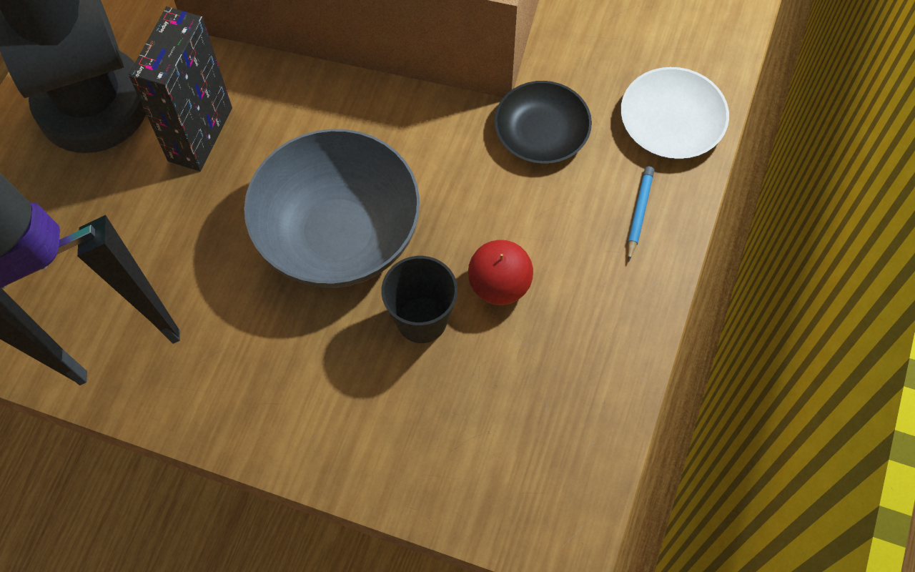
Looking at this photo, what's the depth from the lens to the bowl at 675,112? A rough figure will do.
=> 1.3 m
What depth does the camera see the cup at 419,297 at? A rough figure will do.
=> 1.2 m
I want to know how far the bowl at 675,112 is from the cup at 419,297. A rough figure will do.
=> 0.4 m
